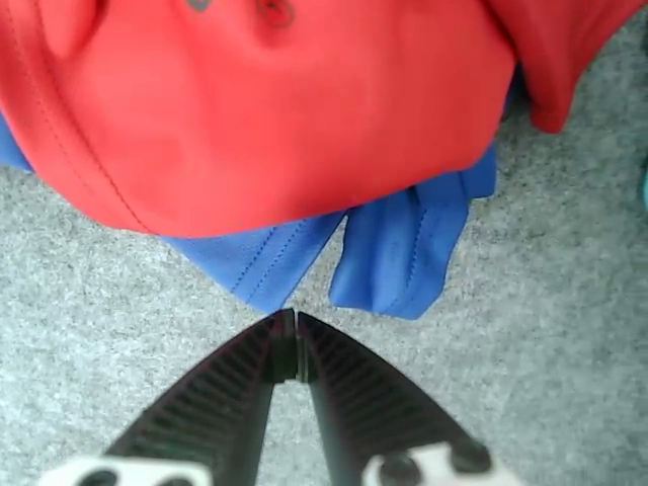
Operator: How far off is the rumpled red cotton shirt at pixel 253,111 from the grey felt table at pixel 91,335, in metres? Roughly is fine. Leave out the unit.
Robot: 0.15
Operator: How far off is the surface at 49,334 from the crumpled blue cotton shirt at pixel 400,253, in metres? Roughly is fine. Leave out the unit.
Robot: 0.16
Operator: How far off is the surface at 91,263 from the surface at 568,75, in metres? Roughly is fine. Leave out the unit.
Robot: 0.19
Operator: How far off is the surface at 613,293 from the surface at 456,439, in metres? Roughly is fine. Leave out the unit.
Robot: 0.15
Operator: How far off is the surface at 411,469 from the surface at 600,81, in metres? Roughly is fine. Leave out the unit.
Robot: 0.16
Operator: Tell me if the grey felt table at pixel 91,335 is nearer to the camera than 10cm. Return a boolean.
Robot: false
